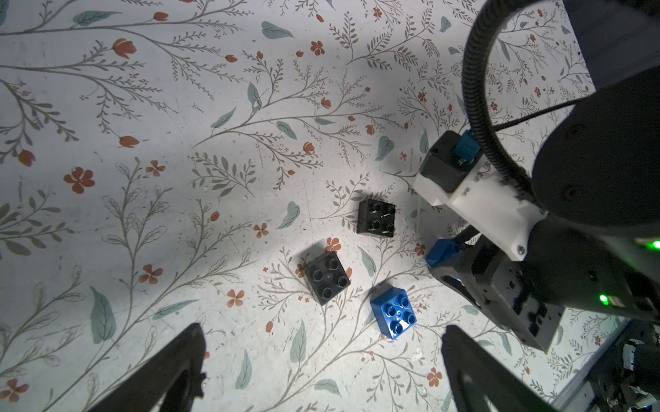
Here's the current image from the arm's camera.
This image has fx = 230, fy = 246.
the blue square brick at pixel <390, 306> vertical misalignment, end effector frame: Down by 0.08 m.
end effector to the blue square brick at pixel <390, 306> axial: 0.09 m.
